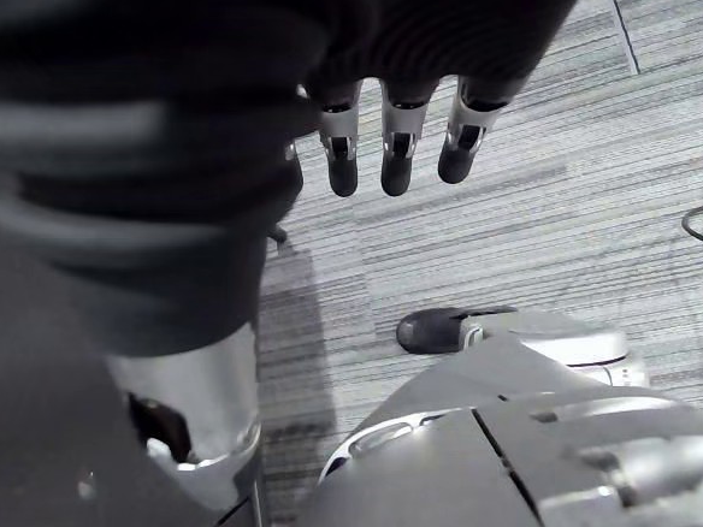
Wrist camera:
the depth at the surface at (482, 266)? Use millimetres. The surface at (482, 266) sits about 605 mm away.
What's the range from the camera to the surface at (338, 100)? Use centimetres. Approximately 11 cm.
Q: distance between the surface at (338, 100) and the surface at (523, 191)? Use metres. Straight line: 0.58 m.
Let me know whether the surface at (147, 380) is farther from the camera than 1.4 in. Yes
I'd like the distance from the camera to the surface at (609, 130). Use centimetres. Depth: 58 cm.
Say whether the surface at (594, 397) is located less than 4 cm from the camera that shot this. No
